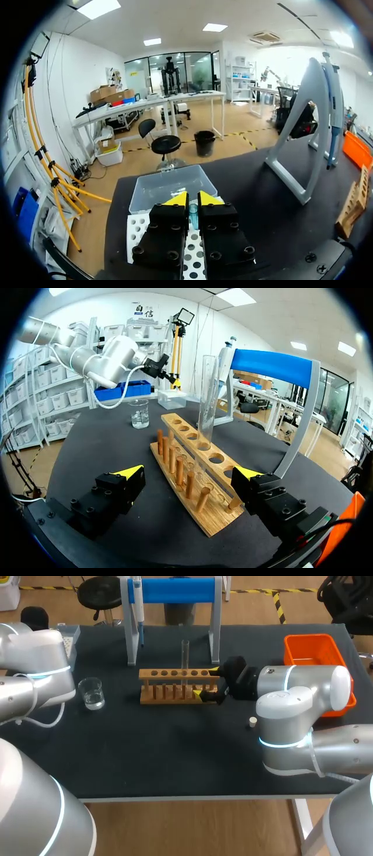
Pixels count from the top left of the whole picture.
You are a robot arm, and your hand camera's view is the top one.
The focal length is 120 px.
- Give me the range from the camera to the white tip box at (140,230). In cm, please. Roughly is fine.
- ~11 cm
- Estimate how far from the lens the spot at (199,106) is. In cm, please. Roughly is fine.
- ~400 cm
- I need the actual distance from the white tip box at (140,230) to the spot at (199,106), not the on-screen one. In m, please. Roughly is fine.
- ~4.15 m
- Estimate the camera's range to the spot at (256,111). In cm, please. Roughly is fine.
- ~320 cm
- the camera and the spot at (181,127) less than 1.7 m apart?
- no
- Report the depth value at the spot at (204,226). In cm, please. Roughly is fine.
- ~7 cm
